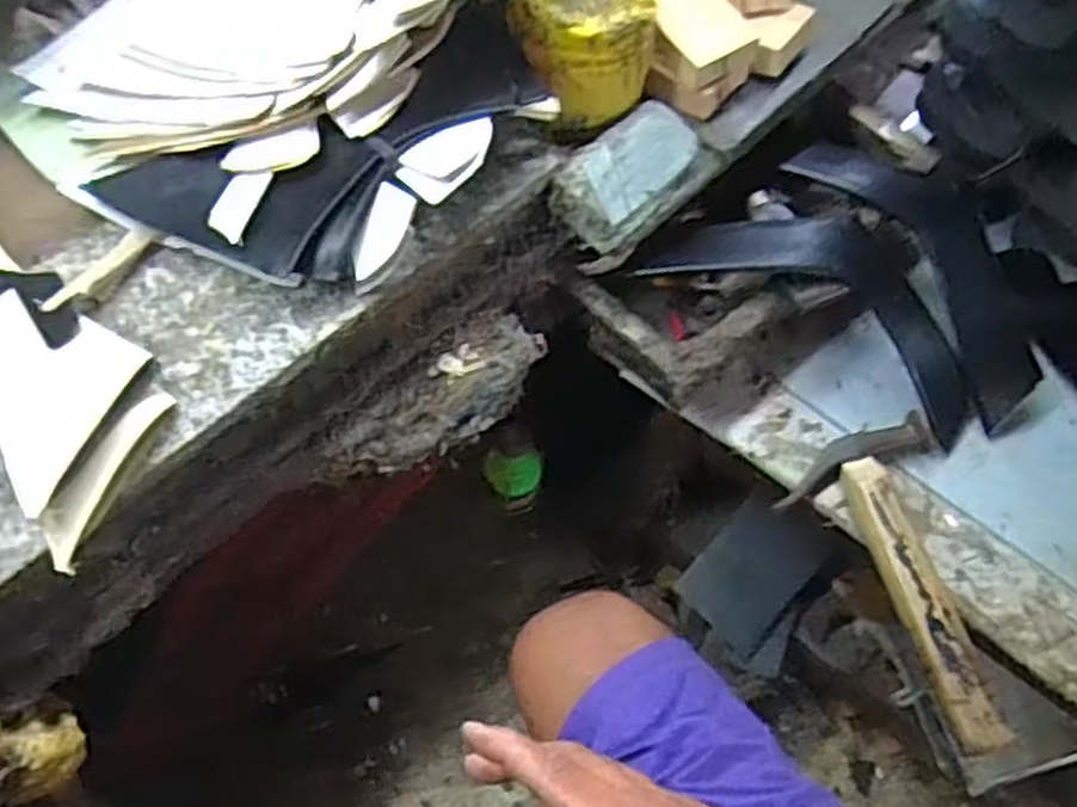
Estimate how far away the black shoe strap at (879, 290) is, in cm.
69.0
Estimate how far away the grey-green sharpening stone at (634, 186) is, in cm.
62.2
